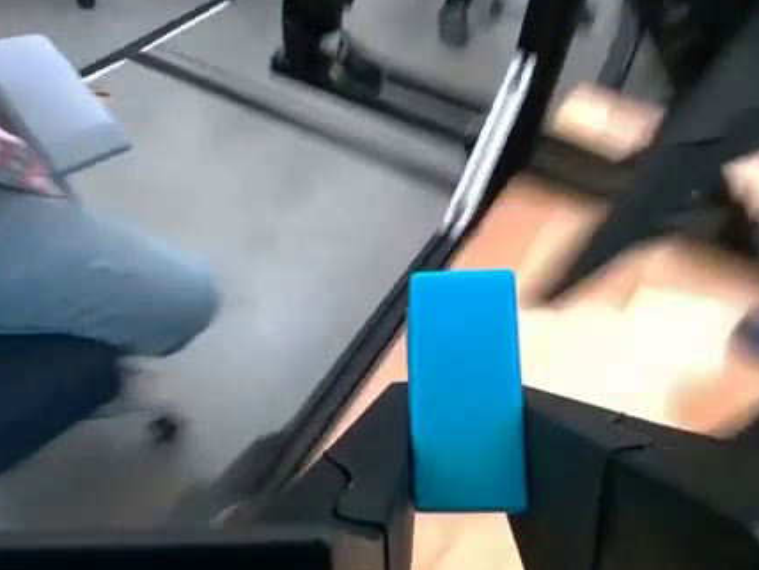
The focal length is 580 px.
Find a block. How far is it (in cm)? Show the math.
Position in the image: (465, 368)
Endpoints: (459, 272), (471, 510)
Size in the image = √((471 − 459)² + (510 − 272)²) = 238 px
Real size ≈ 3.5 cm
Distance = focal length × real size ÷ size in the image = 580 × 3.5 ÷ 238 = 8.5 cm
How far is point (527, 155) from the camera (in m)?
0.558
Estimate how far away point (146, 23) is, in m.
2.368
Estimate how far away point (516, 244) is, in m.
0.505
